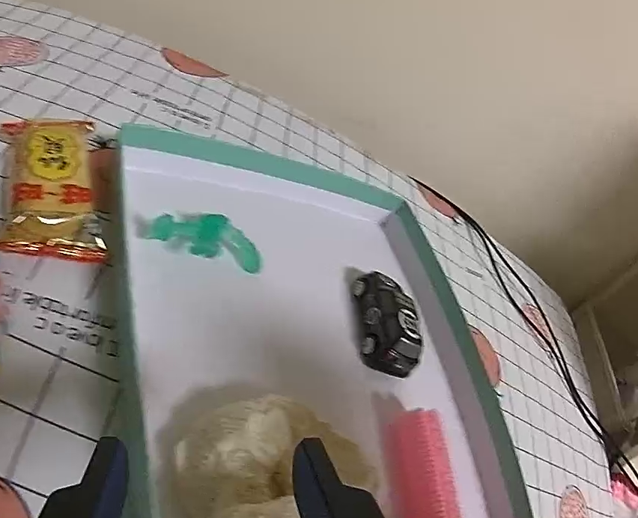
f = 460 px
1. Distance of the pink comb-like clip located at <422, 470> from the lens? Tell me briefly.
21.6 centimetres from the camera.
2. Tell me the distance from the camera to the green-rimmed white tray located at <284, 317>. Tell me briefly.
25.0 centimetres from the camera.
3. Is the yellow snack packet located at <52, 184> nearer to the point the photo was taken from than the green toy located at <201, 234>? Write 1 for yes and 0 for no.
1
